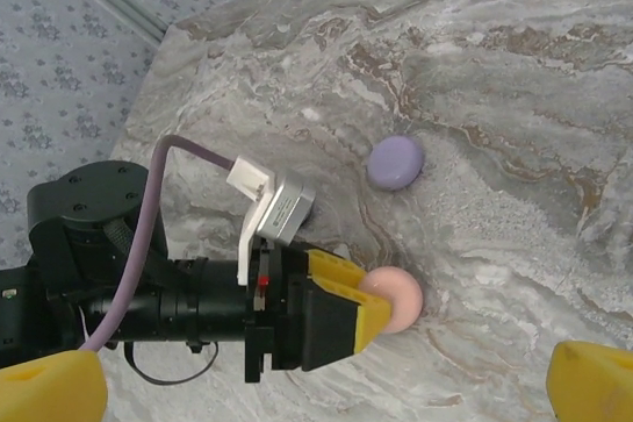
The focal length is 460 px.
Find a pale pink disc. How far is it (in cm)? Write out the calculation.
Location: (390, 283)
Opposite edges: (378, 268), (410, 325)
Span in the image = √((410 - 378)² + (325 - 268)²) = 65 px
Actual span ≈ 4.6 cm
Distance = focal length · actual span / span in the image = 460 · 4.6 / 65 = 32.6 cm
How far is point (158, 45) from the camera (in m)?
0.904
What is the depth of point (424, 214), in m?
0.373
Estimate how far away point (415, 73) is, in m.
0.442
